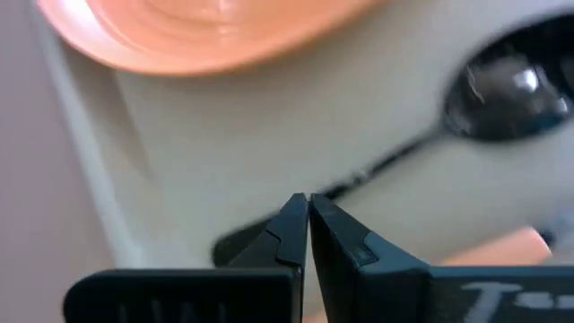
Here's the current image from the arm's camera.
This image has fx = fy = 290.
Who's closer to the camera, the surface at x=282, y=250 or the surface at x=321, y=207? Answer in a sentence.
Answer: In the comparison between the surface at x=282, y=250 and the surface at x=321, y=207, the closer to the camera is the surface at x=282, y=250.
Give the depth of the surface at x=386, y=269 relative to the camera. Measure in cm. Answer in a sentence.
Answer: In camera coordinates, the surface at x=386, y=269 has a depth of 5.7 cm.
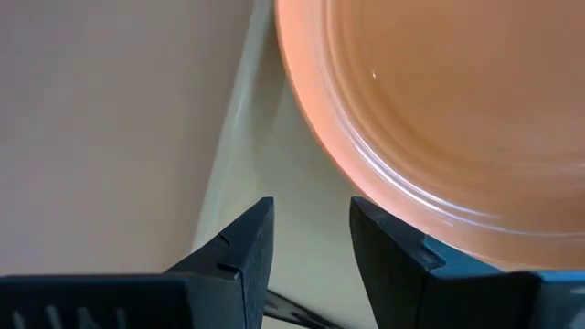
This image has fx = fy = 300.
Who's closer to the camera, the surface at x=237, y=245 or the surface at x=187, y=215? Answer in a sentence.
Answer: In the comparison between the surface at x=237, y=245 and the surface at x=187, y=215, the closer to the camera is the surface at x=237, y=245.
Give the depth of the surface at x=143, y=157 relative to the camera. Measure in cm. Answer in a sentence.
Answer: In camera coordinates, the surface at x=143, y=157 has a depth of 18.9 cm.
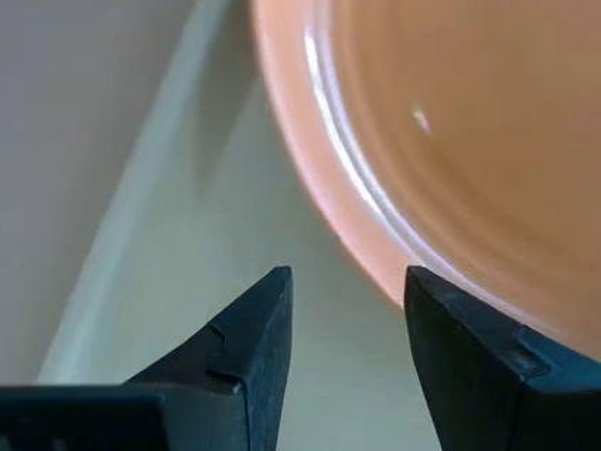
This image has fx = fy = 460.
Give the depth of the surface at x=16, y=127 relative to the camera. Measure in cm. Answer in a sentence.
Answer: In camera coordinates, the surface at x=16, y=127 has a depth of 18.4 cm.
